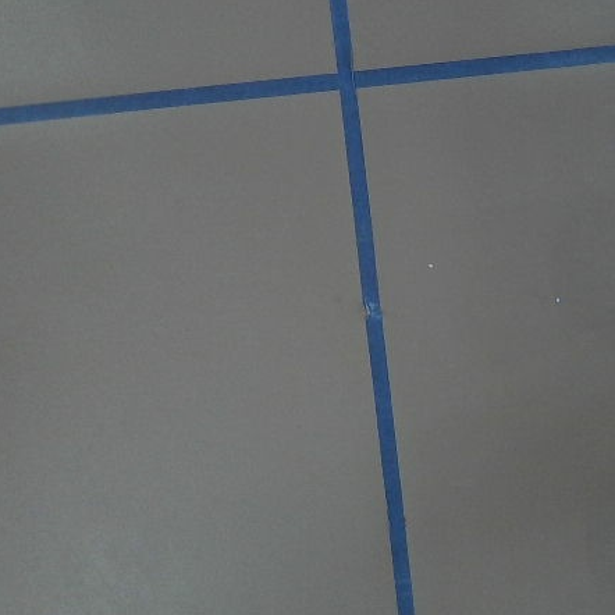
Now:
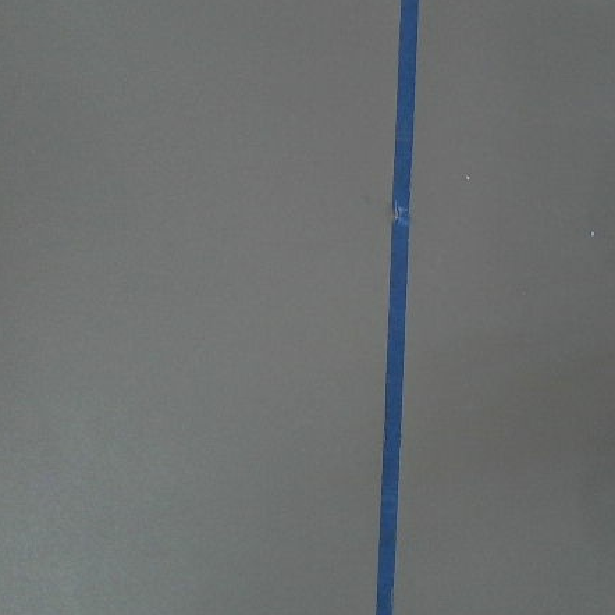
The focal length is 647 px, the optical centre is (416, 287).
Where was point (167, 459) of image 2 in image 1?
[186, 575]
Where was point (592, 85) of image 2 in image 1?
[534, 161]
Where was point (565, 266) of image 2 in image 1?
[536, 334]
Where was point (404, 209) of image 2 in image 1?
[374, 304]
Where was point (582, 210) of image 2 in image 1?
[544, 279]
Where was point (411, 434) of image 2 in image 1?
[414, 517]
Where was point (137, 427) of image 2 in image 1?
[153, 549]
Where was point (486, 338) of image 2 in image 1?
[472, 414]
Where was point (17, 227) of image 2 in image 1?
[15, 377]
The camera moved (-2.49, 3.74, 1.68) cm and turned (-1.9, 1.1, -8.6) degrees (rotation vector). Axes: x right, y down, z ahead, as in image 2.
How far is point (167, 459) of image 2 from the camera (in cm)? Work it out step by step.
In image 1: (186, 575)
Lens distortion: small
Corrected for the turn = (186, 575) rotated by (1.9, -1.1, 8.6) degrees = (136, 514)
Parallax in y = 514 - 459 = 55 px
Pixels from centre = 514 - 287 = 227 px
Depth = (focal length * move down - pixels from centre * move ahead) / parallax = (647 * 3.74 - 227 * 1.68) / 55 = (2419.78 - 381.36) / 55 = 2038.42 / 55 = 37.1 cm
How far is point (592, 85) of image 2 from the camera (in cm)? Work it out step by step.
In image 1: (534, 161)
Lens distortion: small
Corrected for the turn = (534, 161) rotated by (1.9, -1.1, 8.6) degrees = (541, 157)
Parallax in y = 157 - 85 = 72 px
Pixels from centre = 157 - 287 = -130 px
Depth = (focal length * move down - pixels from centre * move ahead) / parallax = (647 * 3.74 - (-130) * 1.68) / 72 = (2419.78 - (-218.4)) / 72 = 2638.18 / 72 = 36.6 cm
